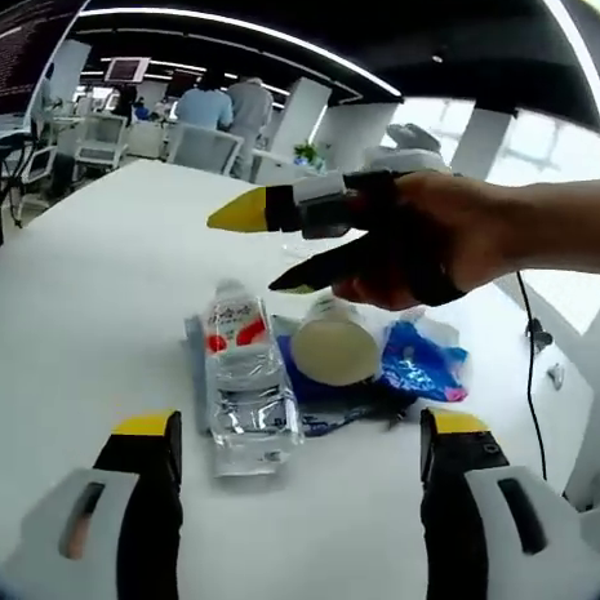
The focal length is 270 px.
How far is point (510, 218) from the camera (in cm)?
11.2
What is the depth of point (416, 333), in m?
0.263
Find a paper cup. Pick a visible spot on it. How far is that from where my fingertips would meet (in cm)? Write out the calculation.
Where the fingertips would meet: at (287, 405), depth ≈ 12.4 cm
Paper cup: at (336, 347), depth ≈ 21.9 cm
Forward = object depth − fingertip depth = 21.9 − 12.4 = 9.5 cm
Right of the fingertips ≈ 3.8 cm
Down from the fingertips ≈ -1.2 cm
Straight-line distance = √(forward² + right² + down²) = √(9.5² + 3.8² + (-1.2)²) = 10.3 cm
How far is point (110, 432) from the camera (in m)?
0.135
